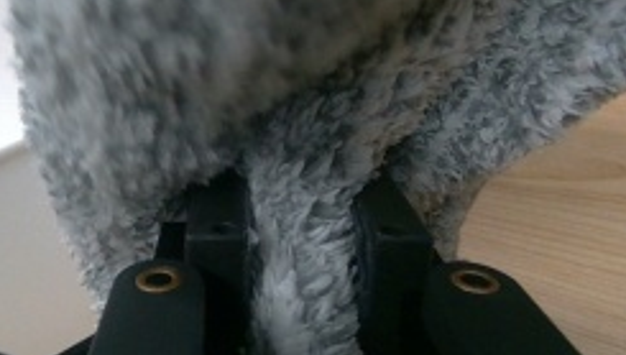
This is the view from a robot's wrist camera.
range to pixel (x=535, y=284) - 0.21 m
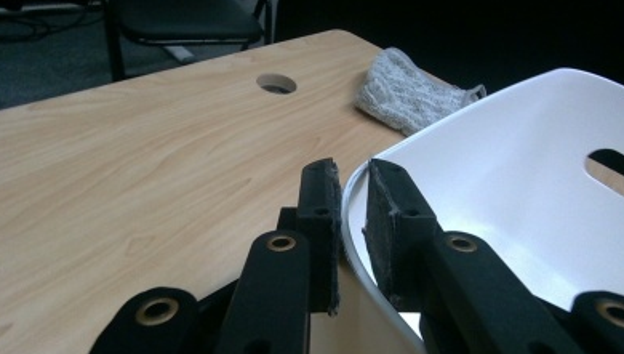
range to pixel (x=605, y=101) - 0.23 m
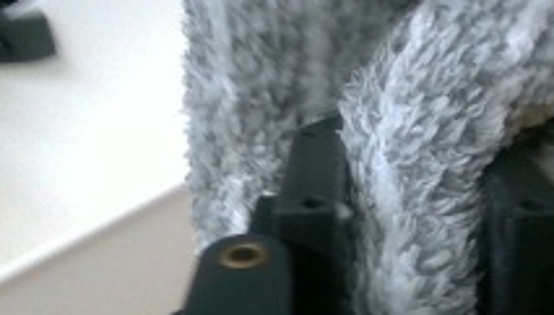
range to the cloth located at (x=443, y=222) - 0.08 m
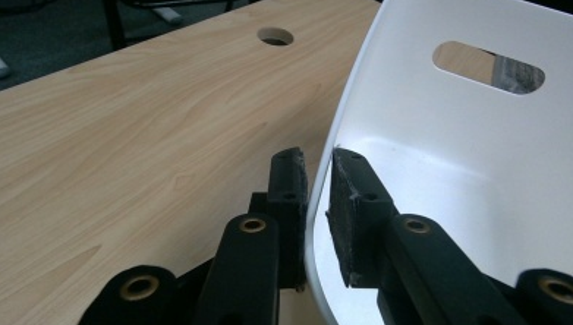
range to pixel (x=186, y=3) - 0.88 m
